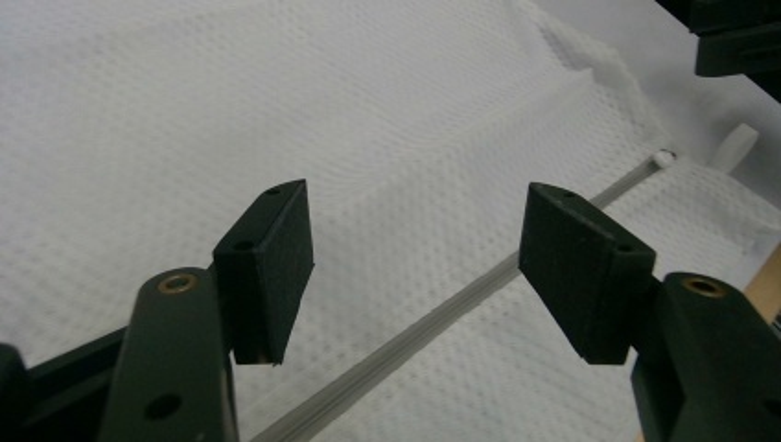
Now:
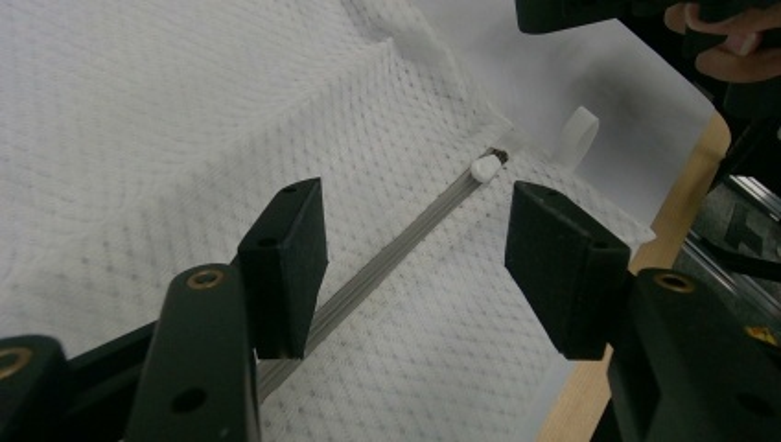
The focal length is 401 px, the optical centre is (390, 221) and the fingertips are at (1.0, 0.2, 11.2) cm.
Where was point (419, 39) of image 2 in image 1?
[612, 71]
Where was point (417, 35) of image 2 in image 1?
[611, 68]
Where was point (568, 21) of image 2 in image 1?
[739, 69]
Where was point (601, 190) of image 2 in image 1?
[753, 188]
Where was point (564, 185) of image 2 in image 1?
[721, 182]
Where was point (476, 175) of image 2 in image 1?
[658, 161]
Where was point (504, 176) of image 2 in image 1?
[674, 169]
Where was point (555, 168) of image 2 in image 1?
[713, 170]
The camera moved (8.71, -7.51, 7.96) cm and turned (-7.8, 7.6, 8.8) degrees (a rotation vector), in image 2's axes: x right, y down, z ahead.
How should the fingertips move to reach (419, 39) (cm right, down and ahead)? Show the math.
Match in image 1: (612, 71)
Lens distortion: small
Without the rotation = (612, 71) rotated by (7.8, -7.6, -8.8) degrees = (530, -13)
Shift in x = 530 − 419 = 111 px
Pixels from centre = 530 − 390 = 140 px
Depth = (focal length × move right − pixels from centre × move ahead) / shift = (401 × 8.71 − 140 × 7.96) / 111 = (3492.71 − 1114.4) / 111 = 2378.31 / 111 = 21.4 cm
Right of the camera = (x − centre x) × depth / focal length = (419 − 390) × 21.4 / 401 = 1.5 cm
Down from the camera = (y − centre y) × depth / focal length = (39 − 221) × 21.4 / 401 = -9.7 cm
Offset = (right, down, depth) − fingertips = (1.5, -9.7, 21.4) − (1.0, 0.2, 11.2) = (0.5, -9.9, 10.2) cm
Between the fingers? no
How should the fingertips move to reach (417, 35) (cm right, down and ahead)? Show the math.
Match in image 1: (611, 68)
Lens distortion: small
Without the rotation = (611, 68) rotated by (7.8, -7.6, -8.8) degrees = (529, -16)
Shift in x = 529 − 417 = 112 px
Pixels from centre = 529 − 390 = 139 px
Depth = (focal length × move right − pixels from centre × move ahead) / shift = (401 × 8.71 − 139 × 7.96) / 112 = (3492.71 − 1106.44) / 112 = 2386.27 / 112 = 21.3 cm
Right of the camera = (x − centre x) × depth / focal length = (417 − 390) × 21.3 / 401 = 1.4 cm
Down from the camera = (y − centre y) × depth / focal length = (35 − 221) × 21.3 / 401 = -9.9 cm
Offset = (right, down, depth) − fingertips = (1.4, -9.9, 21.3) − (1.0, 0.2, 11.2) = (0.4, -10.1, 10.1) cm
Between the fingers? no
